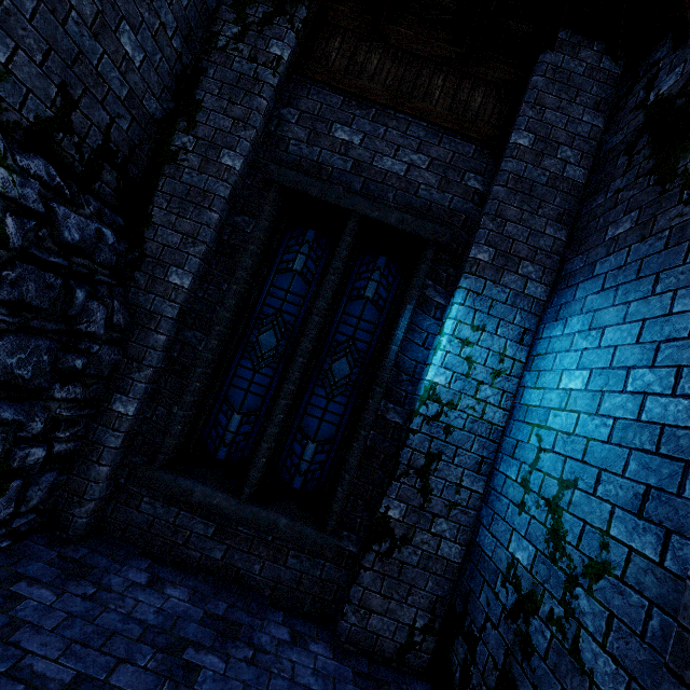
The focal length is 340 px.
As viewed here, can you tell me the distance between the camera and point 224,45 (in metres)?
4.09

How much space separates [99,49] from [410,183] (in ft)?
10.8

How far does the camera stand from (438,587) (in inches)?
140

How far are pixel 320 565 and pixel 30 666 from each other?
241 cm

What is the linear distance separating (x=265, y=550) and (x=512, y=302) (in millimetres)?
3906

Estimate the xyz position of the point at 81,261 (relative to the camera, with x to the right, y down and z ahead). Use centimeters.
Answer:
(-242, -77, 317)

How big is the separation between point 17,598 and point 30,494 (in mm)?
859

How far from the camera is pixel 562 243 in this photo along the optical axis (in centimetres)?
395

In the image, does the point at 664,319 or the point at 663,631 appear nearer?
the point at 663,631

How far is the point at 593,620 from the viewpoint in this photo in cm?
212

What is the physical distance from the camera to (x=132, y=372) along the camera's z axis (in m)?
3.71

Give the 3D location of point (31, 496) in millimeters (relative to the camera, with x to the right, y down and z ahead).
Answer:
(-2931, 1418, 3229)

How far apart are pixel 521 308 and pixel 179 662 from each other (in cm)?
452

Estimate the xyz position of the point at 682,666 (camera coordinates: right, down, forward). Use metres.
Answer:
(1.35, 1.28, 1.38)

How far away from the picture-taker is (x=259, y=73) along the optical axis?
4.06 meters

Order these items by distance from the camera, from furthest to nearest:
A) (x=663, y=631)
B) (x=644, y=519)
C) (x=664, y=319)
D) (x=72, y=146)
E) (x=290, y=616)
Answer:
(x=290, y=616)
(x=72, y=146)
(x=664, y=319)
(x=644, y=519)
(x=663, y=631)

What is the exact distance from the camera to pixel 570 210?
3.99 metres

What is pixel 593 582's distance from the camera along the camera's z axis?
7.25 feet

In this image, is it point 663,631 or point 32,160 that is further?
point 32,160

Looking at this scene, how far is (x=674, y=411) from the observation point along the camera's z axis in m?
2.11

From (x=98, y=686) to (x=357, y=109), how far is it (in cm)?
595

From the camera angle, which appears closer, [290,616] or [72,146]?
[72,146]

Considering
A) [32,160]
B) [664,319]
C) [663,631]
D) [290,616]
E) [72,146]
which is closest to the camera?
[663,631]
